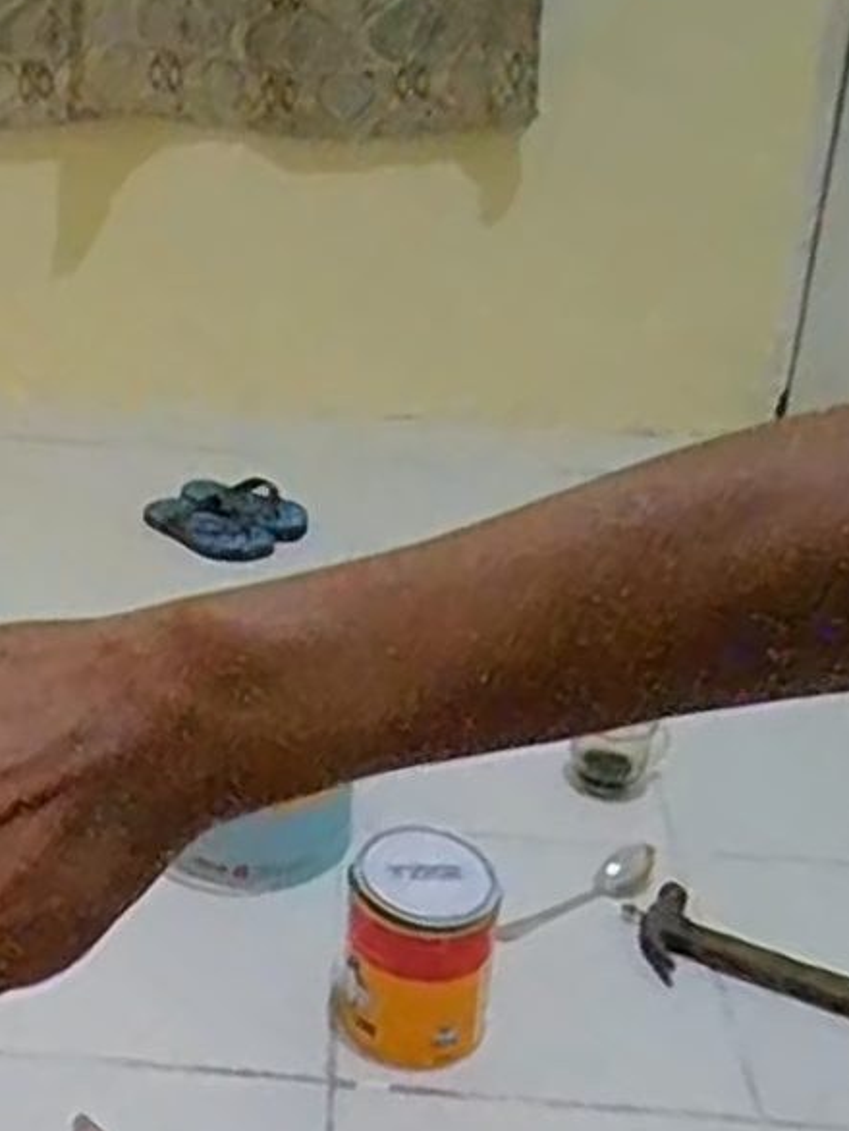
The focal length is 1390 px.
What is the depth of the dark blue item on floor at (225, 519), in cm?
185.2
